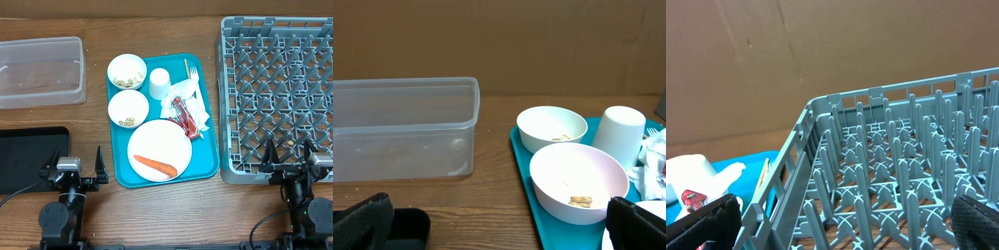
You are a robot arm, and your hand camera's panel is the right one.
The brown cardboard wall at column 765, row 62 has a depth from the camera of 590 millimetres.
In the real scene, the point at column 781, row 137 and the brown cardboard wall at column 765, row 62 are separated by 199 millimetres, point to point.
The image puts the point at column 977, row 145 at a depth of 302 millimetres.
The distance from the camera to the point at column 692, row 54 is 598 millimetres.
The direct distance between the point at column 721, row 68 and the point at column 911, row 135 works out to 508 millimetres.
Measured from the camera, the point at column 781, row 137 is 621 millimetres away.
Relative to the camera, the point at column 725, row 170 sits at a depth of 365 millimetres.
